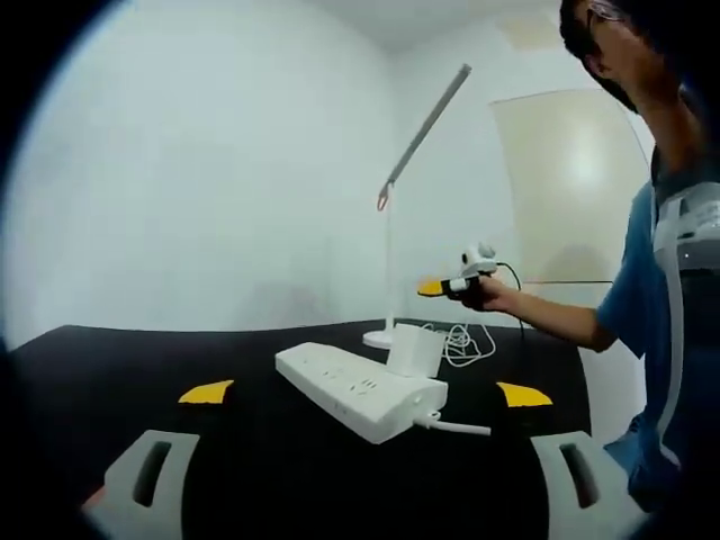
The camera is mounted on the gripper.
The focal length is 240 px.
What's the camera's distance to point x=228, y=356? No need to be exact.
34 cm.

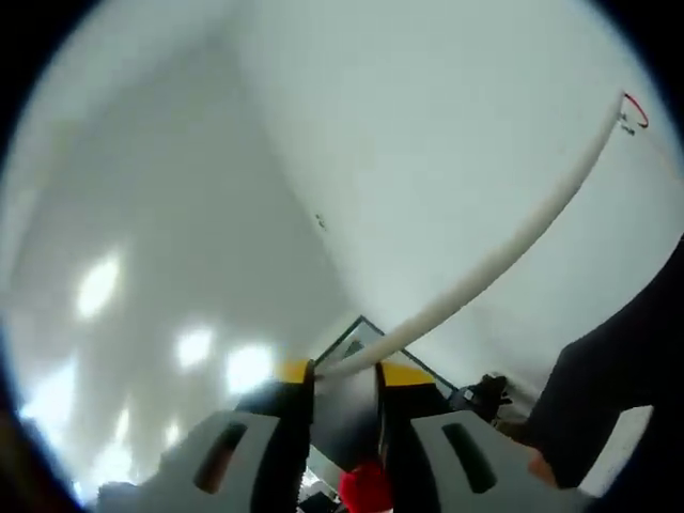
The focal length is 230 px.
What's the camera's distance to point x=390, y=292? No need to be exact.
162 cm.

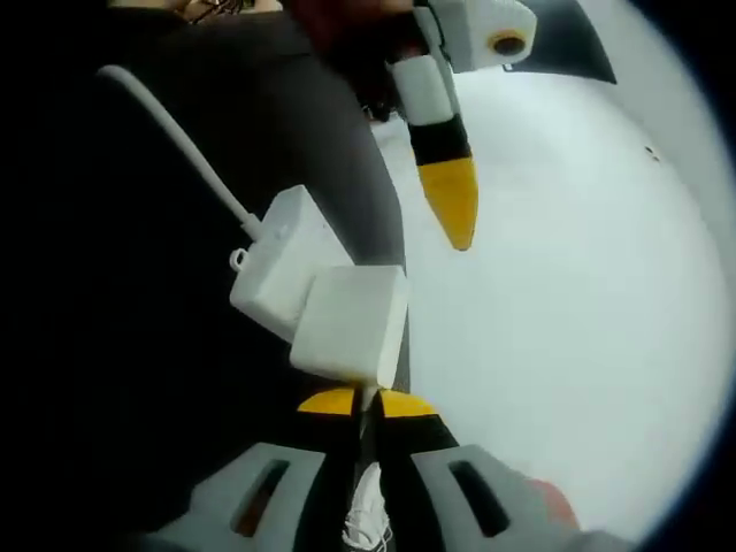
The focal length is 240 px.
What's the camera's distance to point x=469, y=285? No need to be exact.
64 cm.

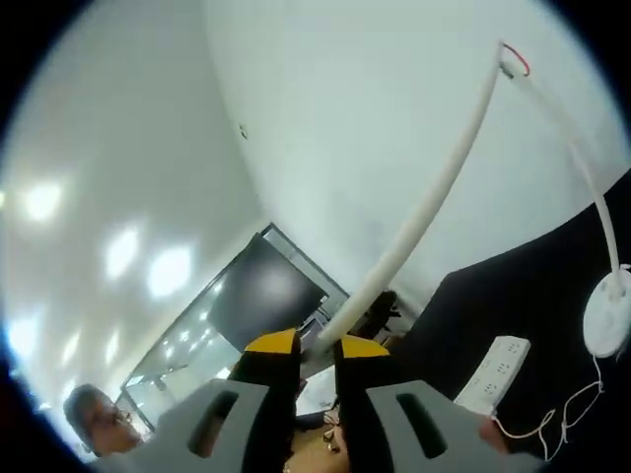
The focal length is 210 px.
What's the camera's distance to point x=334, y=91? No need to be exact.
59 cm.

